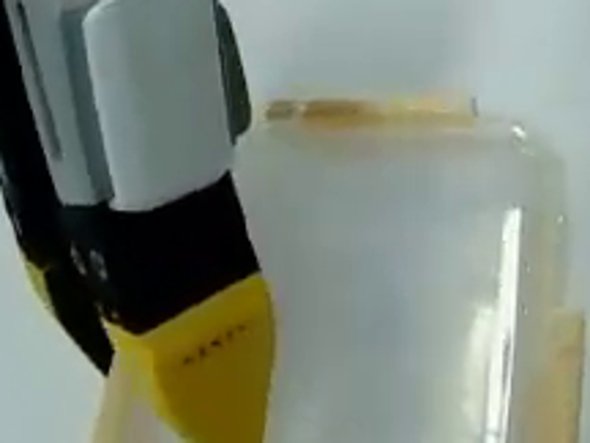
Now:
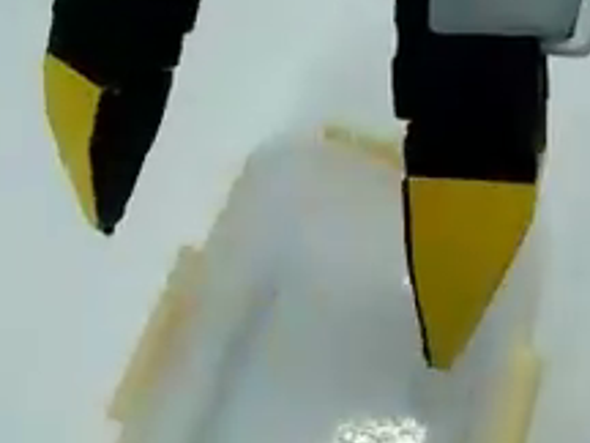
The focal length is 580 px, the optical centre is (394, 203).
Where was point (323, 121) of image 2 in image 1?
[311, 101]
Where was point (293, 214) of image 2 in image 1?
[291, 208]
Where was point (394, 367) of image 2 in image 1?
[422, 354]
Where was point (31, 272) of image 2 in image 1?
[46, 322]
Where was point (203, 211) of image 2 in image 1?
hidden
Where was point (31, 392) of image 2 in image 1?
out of view
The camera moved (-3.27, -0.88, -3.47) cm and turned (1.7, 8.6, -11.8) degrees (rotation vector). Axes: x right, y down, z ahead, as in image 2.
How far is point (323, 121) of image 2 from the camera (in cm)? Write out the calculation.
Match in image 1: (311, 101)
Lens distortion: small
With the camera's turn undone = (311, 101) rotated by (-1.7, -8.6, 11.8) degrees = (243, 91)
Parallax in x = 243 − 323 = -80 px
Pixels from centre = 243 − 394 = -151 px
Depth = (focal length × move right − pixels from centre × move ahead) ÷ parallax = (580 × (-3.27) − (-151) × (-3.47)) ÷ (-80) = (-1896.6 − 523.97) ÷ (-80) = -2420.57 ÷ (-80) = 30.3 cm
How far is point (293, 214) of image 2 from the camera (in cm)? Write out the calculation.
Match in image 1: (291, 208)
Lens distortion: small
With the camera's turn undone = (291, 208) rotated by (-1.7, -8.6, 11.8) degrees = (198, 194)
Parallax in x = 198 − 293 = -95 px
Pixels from centre = 198 − 394 = -196 px
Depth = (focal length × move right − pixels from centre × move ahead) ÷ parallax = (580 × (-3.27) − (-196) × (-3.47)) ÷ (-95) = (-1896.6 − 680.12) ÷ (-95) = -2576.72 ÷ (-95) = 27.1 cm
